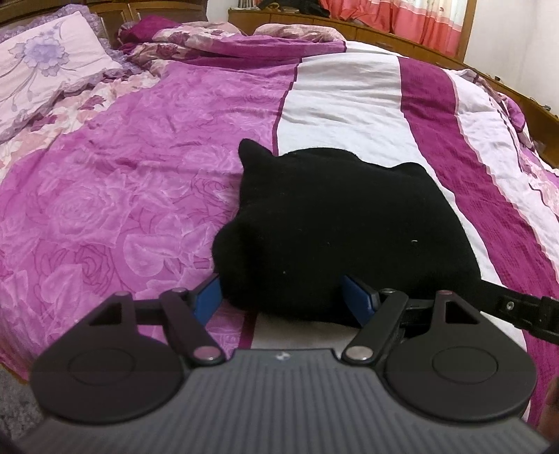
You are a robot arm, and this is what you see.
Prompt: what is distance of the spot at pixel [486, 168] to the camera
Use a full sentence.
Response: In camera coordinates, the spot at pixel [486, 168] has a depth of 45.7 centimetres.

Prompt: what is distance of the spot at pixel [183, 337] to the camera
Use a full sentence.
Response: In camera coordinates, the spot at pixel [183, 337] has a depth of 6.5 centimetres.

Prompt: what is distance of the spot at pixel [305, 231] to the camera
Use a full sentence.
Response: In camera coordinates, the spot at pixel [305, 231] has a depth of 17.4 centimetres.

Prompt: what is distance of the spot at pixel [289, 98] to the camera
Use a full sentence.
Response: In camera coordinates, the spot at pixel [289, 98] has a depth of 55.5 centimetres.

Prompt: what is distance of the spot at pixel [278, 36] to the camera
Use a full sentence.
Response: In camera coordinates, the spot at pixel [278, 36] has a depth of 85.3 centimetres.

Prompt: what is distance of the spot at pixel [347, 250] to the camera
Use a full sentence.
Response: In camera coordinates, the spot at pixel [347, 250] has a depth of 17.2 centimetres.

